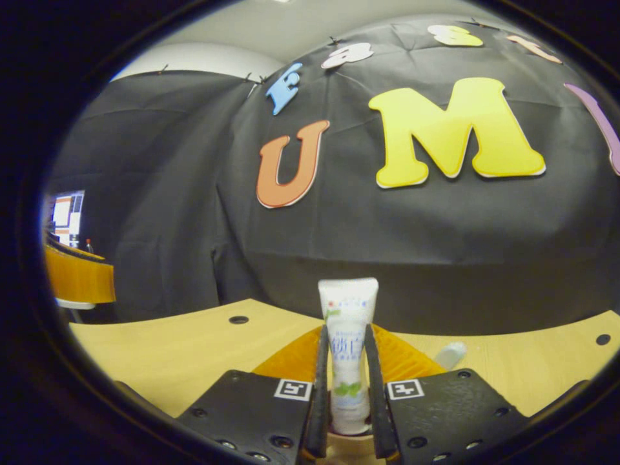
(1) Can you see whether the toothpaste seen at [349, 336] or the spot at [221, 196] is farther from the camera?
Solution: That's the spot at [221, 196].
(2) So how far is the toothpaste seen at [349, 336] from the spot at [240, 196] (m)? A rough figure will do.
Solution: 0.79 m or so.
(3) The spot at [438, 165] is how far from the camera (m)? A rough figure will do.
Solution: I'd estimate 0.33 m.
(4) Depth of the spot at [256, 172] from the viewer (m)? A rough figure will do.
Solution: The camera is 0.78 m from the spot at [256, 172].
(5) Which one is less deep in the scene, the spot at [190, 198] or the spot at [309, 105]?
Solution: Pretty sure it's the spot at [309, 105].
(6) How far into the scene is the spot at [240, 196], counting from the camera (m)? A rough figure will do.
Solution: Around 0.80 m.
